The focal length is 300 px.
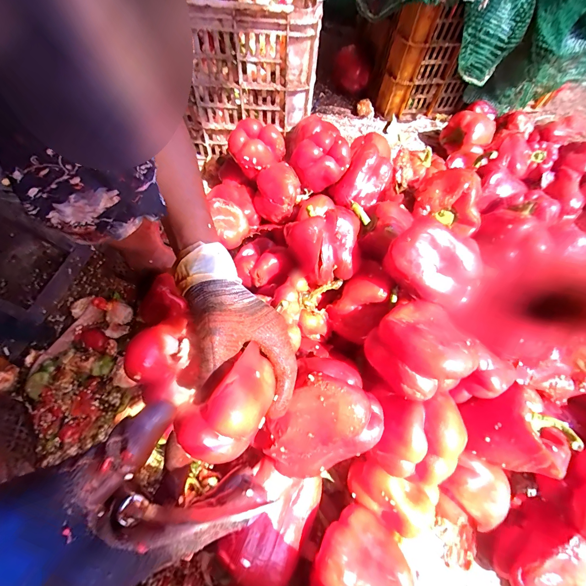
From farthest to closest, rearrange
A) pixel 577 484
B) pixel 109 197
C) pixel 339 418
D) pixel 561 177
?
pixel 561 177, pixel 577 484, pixel 339 418, pixel 109 197

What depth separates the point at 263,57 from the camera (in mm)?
509

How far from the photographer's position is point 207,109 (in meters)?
0.579

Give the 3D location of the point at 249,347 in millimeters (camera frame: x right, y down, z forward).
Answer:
(-35, 44, 248)

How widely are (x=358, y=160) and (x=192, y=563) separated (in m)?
0.595

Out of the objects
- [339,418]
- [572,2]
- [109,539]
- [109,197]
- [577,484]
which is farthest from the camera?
[572,2]

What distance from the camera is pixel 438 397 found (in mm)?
334

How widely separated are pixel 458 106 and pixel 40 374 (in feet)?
3.433

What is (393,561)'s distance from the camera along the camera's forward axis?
323 mm

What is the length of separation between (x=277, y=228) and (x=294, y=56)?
284 mm

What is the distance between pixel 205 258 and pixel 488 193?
487 mm

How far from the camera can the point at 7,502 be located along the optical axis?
0.159m

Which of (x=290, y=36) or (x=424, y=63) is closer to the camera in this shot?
(x=290, y=36)

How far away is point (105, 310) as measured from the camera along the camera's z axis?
0.476 m

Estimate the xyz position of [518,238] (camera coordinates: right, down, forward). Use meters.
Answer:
(0.299, -0.072, 0.404)

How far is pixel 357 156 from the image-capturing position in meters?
0.503

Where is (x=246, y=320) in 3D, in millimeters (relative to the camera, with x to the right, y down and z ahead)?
(-38, 22, 250)

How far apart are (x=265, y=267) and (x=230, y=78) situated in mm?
355

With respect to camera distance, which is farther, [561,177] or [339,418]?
[561,177]

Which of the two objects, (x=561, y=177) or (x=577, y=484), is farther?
(x=561, y=177)

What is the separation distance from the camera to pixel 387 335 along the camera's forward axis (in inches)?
12.91

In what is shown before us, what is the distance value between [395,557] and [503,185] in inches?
21.82

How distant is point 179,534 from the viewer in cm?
17.0
